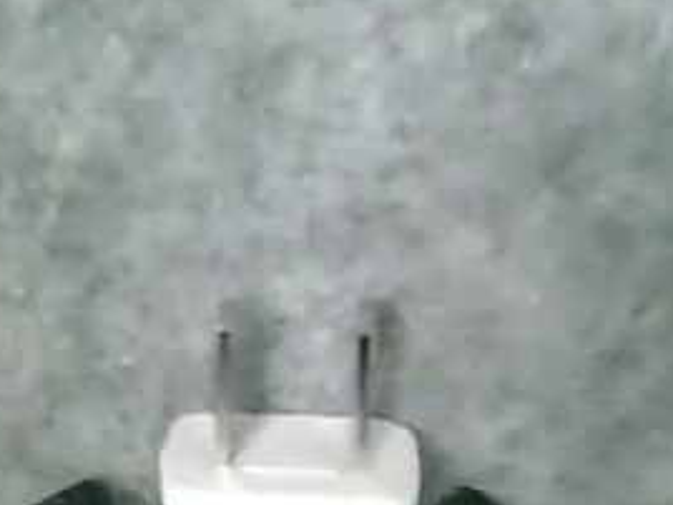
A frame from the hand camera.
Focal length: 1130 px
1. The spot at (204, 3) — depth, in meters?
0.098 m.
2. How distant is the white two-prong plug near (290, 483) from the spot at (593, 468), in meters?
0.033 m.
3. How far off is the white two-prong plug near (290, 483) from whoever took this picture, in meters?
0.107 m.
4. How far would I have to move to get from the spot at (367, 496) to the spot at (500, 418) in a straight line, in meters?
0.018 m.
5. From this vantage point, how far off is the spot at (593, 468), in meters?
0.119 m.
6. depth from camera for the spot at (500, 418)
Measure in meters.
0.116 m.
